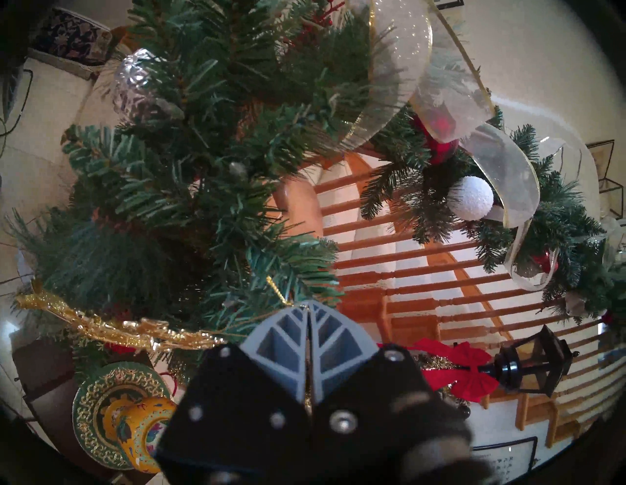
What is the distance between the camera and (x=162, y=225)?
0.16 m

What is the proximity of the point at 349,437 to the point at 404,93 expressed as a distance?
225mm

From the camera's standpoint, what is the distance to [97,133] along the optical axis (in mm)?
118

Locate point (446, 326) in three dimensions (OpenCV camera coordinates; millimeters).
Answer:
(572, 358, 927)

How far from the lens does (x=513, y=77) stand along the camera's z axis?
1113mm

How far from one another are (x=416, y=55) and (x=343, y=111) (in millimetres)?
71

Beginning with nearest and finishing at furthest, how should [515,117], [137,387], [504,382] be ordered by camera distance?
1. [137,387]
2. [504,382]
3. [515,117]

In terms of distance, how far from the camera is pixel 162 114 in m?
0.17

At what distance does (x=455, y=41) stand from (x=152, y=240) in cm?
27.9

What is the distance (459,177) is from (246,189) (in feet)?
1.15

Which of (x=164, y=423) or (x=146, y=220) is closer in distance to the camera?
(x=146, y=220)

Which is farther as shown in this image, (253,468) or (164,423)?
(164,423)

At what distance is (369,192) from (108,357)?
621mm

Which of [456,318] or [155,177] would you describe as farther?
[456,318]

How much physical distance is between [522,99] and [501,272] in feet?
4.18

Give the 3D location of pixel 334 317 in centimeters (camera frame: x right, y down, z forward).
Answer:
(1.1, 3.1, 9.6)

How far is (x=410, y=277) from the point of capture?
87.7 centimetres

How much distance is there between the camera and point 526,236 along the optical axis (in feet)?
1.42

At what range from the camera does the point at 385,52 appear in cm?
15.0

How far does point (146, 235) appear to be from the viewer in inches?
6.50

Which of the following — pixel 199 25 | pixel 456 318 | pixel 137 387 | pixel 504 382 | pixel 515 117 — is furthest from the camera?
pixel 515 117

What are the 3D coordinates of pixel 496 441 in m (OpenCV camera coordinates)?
(0.884, 0.950, 0.824)

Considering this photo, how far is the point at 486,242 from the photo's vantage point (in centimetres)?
47.1
